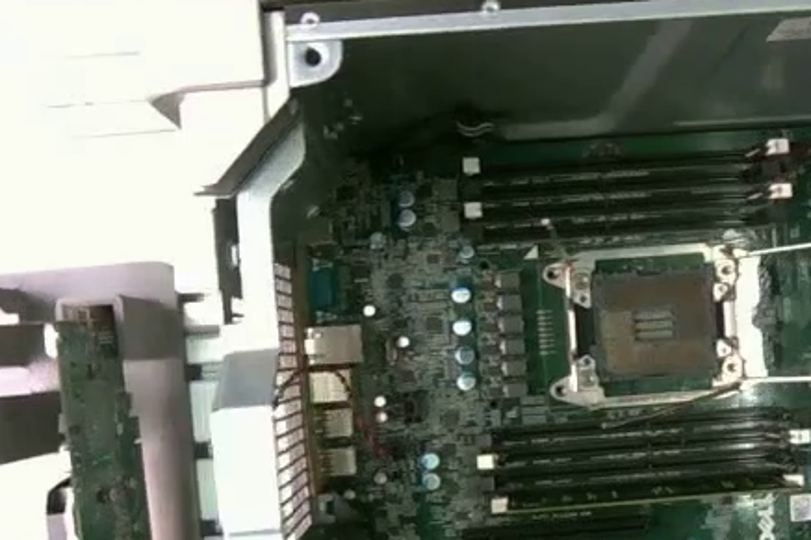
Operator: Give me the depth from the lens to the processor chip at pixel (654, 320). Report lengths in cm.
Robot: 34.9 cm
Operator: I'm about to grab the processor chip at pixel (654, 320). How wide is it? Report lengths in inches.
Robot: 2.2 in
